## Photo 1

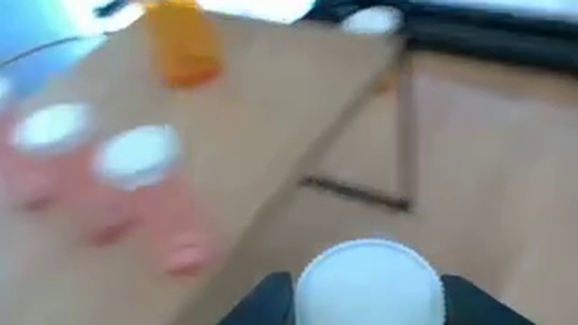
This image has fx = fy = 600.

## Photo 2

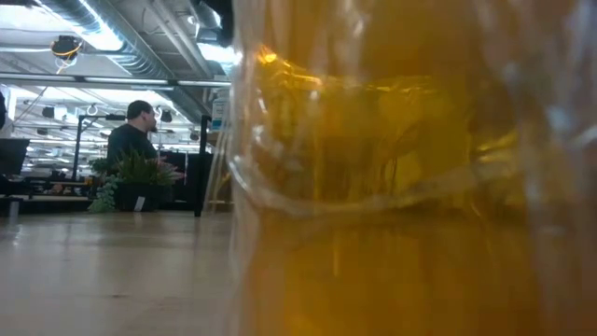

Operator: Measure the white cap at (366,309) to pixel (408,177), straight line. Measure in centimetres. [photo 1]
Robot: 39.5 centimetres
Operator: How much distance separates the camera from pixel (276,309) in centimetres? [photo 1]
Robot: 9.1 centimetres
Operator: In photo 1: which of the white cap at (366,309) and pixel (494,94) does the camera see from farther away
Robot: Pixel (494,94)
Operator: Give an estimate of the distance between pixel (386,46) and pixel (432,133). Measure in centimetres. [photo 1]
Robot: 17.8 centimetres
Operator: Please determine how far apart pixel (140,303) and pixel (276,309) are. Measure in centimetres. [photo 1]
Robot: 16.7 centimetres
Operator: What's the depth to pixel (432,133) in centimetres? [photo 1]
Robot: 52.1 centimetres
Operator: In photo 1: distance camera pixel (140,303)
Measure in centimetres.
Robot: 24.3 centimetres
